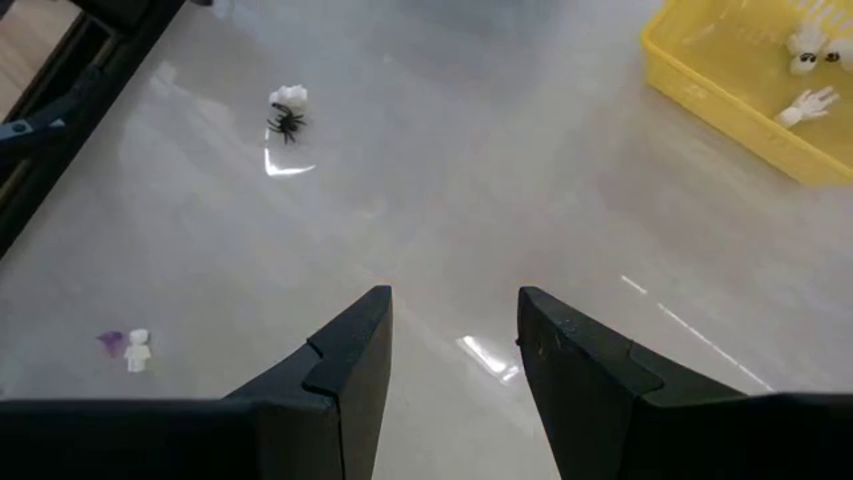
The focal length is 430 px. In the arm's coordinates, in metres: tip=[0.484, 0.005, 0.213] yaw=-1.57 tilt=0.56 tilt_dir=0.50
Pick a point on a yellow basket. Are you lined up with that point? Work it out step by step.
Yellow basket: pixel (712, 39)
Where the gripper would land: (523, 299)
Offset right in the image ≈ 0.133 m
Offset up in the image ≈ 0.179 m
Image right, in the arm's axes = (cos(yaw), sin(yaw)) = (cos(-1.57), sin(-1.57)) = (0.001, -1.000)
Image up, in the arm's axes = (-sin(yaw), cos(yaw)) = (1.000, 0.001)
Move = offset right × image right + offset up × image up = 0.133 × (0.001, -1.000) + 0.179 × (1.000, 0.001) = (0.179, -0.133) m
New position = tip + move = (0.484, 0.005) + (0.179, -0.133) = (0.663, -0.128) m
Length of the move = √(0.179² + (-0.133)²) = 0.223 m
Lined up (within 0.02 m)? 0.223 ≥ 0.02, so no
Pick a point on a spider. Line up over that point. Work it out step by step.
Spider: pixel (285, 126)
Where the gripper would land: (523, 299)
Offset right in the image ≈ -0.191 m
Offset up in the image ≈ 0.144 m
Image right, in the arm's axes = (cos(yaw), sin(yaw)) = (cos(-1.57), sin(-1.57)) = (0.001, -1.000)
Image up, in the arm's axes = (-sin(yaw), cos(yaw)) = (1.000, 0.001)
Move = offset right × image right + offset up × image up = -0.191 × (0.001, -1.000) + 0.144 × (1.000, 0.001) = (0.144, 0.191) m
New position = tip + move = (0.484, 0.005) + (0.144, 0.191) = (0.628, 0.196) m
Length of the move = √(0.144² + 0.191²) = 0.239 m
Lined up before moving (within 0.02 m)? 0.239 ≥ 0.02, so no
